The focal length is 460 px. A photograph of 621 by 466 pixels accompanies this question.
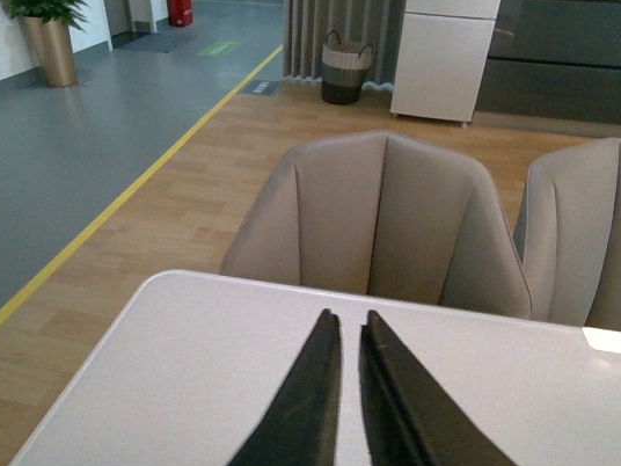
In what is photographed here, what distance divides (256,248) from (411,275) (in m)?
0.254

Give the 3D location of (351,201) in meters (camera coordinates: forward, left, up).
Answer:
(0.726, -0.064, 0.050)

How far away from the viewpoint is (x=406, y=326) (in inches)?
25.85

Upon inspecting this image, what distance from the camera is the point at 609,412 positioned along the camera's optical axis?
1.774 ft

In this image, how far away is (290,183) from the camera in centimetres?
72.2

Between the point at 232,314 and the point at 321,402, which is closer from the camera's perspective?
the point at 321,402

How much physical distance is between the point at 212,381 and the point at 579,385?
0.451m

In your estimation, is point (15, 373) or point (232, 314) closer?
point (232, 314)

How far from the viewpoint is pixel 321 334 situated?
0.091m

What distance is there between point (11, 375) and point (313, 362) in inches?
64.57

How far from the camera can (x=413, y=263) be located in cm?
74.3

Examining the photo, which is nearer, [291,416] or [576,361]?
[291,416]

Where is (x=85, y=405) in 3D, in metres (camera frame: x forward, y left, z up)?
(0.523, 0.257, -0.196)

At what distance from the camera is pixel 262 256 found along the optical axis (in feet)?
2.412

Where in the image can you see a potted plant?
[43, 17]

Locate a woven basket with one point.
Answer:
(346, 64)

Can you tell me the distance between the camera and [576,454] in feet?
1.616

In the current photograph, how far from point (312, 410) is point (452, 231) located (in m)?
0.674

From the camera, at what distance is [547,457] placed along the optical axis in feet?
1.608
